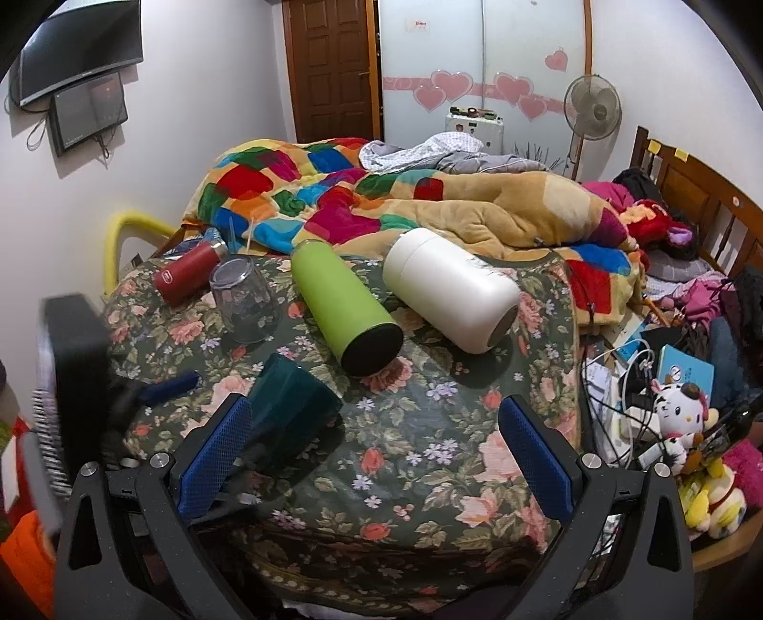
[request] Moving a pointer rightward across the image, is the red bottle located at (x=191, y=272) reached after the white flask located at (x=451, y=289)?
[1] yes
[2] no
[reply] 2
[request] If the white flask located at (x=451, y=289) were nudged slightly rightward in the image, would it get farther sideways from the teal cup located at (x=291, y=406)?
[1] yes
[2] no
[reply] 1
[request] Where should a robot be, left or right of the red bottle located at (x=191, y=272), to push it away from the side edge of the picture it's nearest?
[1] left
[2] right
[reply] 1
